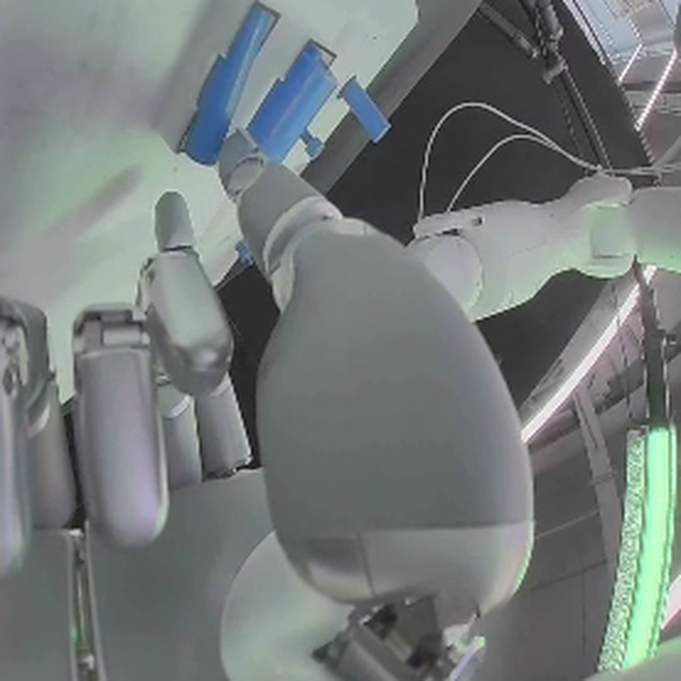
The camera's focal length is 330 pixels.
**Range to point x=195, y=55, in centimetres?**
I'd estimate 8.6 cm.

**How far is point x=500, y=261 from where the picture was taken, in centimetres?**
38.6 cm from the camera.

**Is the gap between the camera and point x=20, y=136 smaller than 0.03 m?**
no

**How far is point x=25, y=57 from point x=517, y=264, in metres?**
About 0.459 m.

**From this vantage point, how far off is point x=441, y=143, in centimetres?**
Estimated at 68.5 cm.

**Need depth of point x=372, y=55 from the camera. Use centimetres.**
It's 24.7 cm away.

